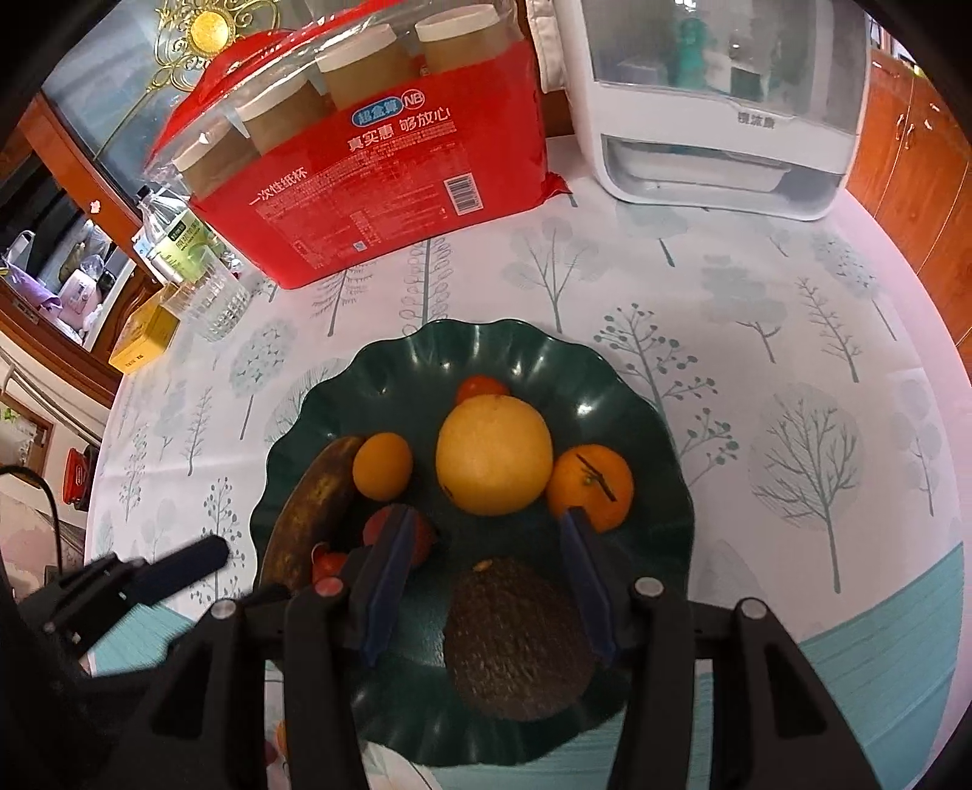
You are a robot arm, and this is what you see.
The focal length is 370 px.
Which direction, right or left, gets the brown banana over to the orange at pixel x=592, y=478?
right

Where the yellow fruit at pixel x=494, y=451 is the reference, is the brown banana right or left of it in the photo?
left

Taking the orange at pixel x=592, y=478 as the fixed target, in which direction, right or left, must the green dish at pixel x=400, y=385 travel within the frame?
right

Quick check: is the yellow fruit at pixel x=494, y=451 less than 10 cm wide?
yes

If the robot picked up the green dish at pixel x=400, y=385 and set it down at the yellow fruit at pixel x=494, y=451, would the object move farther from the camera or closer to the camera?
closer

Against the orange at pixel x=592, y=478, is the green dish at pixel x=400, y=385 farther from or nearer to the camera? Reply farther or closer.
farther

